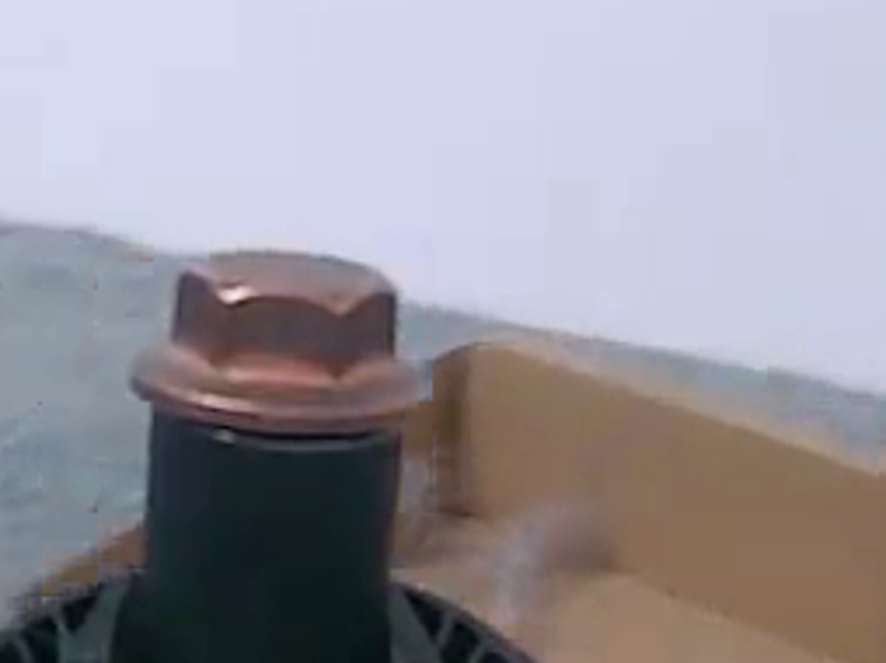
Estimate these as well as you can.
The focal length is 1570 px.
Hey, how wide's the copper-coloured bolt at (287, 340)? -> Close to 1.7 cm.
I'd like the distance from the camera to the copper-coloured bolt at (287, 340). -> Roughly 11.2 cm.
